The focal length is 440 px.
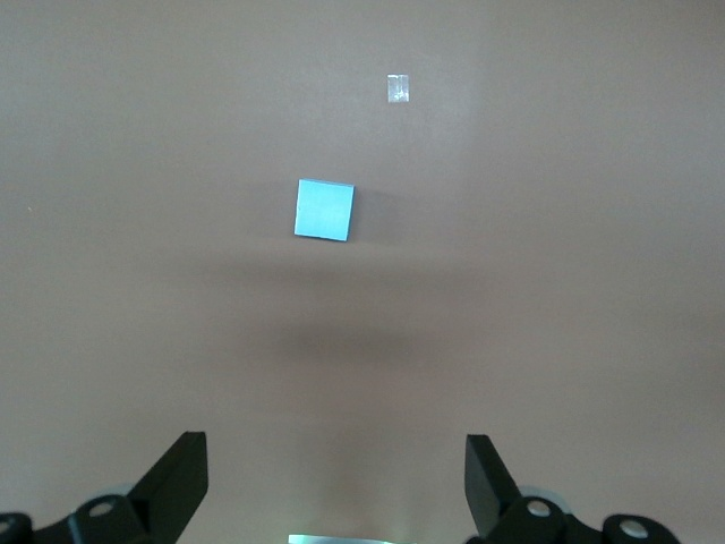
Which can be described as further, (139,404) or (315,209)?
(139,404)

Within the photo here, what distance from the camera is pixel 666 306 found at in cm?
56.6

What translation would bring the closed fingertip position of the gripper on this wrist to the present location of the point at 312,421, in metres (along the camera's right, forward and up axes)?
(-0.064, 0.440, -0.136)

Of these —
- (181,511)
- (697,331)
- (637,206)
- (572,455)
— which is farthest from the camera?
(572,455)

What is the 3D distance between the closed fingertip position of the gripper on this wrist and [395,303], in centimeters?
40.4

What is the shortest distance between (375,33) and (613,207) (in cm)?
35.0

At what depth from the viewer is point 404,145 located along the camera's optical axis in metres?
0.516

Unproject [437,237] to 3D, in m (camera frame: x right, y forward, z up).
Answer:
(0.089, 0.544, 0.049)

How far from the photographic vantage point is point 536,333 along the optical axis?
575mm

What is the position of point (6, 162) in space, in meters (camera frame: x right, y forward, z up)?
(-0.428, 0.518, 0.136)

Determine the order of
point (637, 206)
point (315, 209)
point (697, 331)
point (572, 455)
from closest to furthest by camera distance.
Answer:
point (315, 209), point (637, 206), point (697, 331), point (572, 455)

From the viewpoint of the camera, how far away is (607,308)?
567 millimetres

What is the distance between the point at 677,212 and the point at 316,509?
2.068 ft

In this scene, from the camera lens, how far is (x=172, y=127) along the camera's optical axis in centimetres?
50.9

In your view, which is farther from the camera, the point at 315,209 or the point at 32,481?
the point at 32,481

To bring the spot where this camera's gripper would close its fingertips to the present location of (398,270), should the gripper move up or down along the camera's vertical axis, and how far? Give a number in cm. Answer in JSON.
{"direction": "up", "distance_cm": 7.1}

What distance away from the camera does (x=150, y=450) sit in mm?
613

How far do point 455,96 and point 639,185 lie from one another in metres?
0.249

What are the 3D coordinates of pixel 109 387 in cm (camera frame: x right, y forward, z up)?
(-34.7, 58.9, -14.9)

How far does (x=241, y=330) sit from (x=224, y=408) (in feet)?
0.388

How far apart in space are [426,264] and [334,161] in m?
0.169

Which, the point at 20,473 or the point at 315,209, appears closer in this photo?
the point at 315,209

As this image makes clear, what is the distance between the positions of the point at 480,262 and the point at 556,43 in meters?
0.261

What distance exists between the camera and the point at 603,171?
0.524m

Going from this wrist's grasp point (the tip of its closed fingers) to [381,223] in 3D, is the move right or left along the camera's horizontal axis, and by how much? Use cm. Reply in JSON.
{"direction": "right", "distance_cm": 2.9}

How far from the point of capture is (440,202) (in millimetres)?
533

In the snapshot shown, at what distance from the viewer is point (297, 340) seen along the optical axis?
1.887 ft
